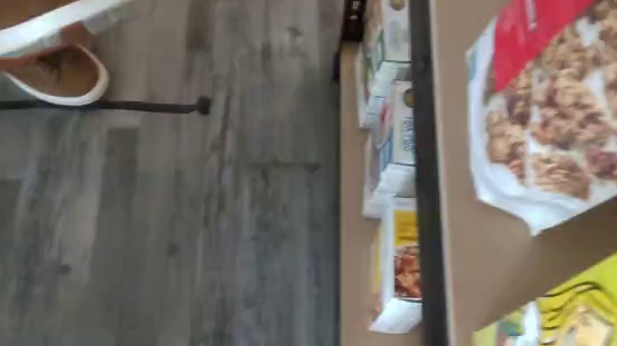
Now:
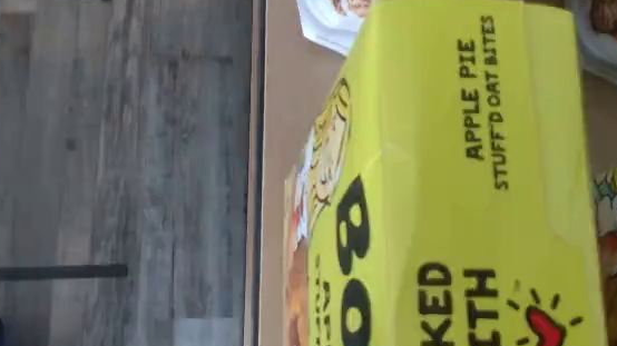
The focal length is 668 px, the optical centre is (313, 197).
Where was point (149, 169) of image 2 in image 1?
[244, 273]
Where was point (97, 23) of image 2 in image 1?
[195, 136]
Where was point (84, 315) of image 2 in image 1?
out of view
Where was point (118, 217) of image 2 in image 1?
[215, 320]
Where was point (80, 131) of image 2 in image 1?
[180, 237]
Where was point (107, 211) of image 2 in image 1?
[205, 314]
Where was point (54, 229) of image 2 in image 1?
[155, 332]
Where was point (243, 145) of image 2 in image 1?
[332, 248]
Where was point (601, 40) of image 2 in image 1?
out of view
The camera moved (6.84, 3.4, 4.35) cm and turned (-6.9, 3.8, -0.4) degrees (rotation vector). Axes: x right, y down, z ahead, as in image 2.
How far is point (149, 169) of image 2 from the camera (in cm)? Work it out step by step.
Match in image 1: (244, 273)
Lens distortion: small
With the camera's turn undone = (244, 273) rotated by (6.9, -3.8, 0.4) degrees = (199, 192)
Parallax in x = 199 - 149 = 50 px
Pixels from centre = 199 - 313 = -114 px
Depth = (focal length * move right - pixels from centre * move ahead) / parallax = (668 * 6.84 - (-114) * 4.35) / 50 = (4569.12 - (-495.9)) / 50 = 5065.02 / 50 = 101.3 cm
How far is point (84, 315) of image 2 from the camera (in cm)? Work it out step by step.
Match in image 1: out of view, so can't triangulate
Depth ~ 96.1 cm
